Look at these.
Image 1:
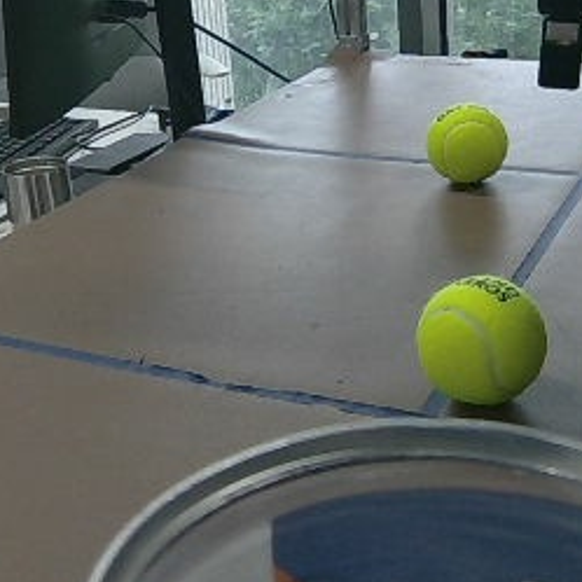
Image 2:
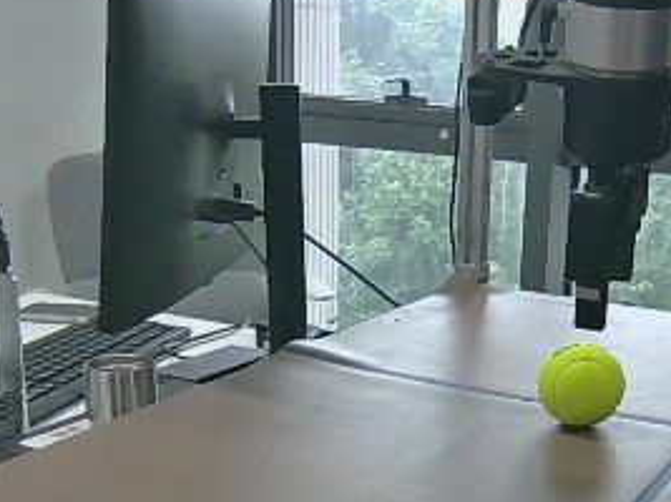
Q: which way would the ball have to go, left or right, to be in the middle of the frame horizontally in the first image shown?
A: Left
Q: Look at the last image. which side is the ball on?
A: Right
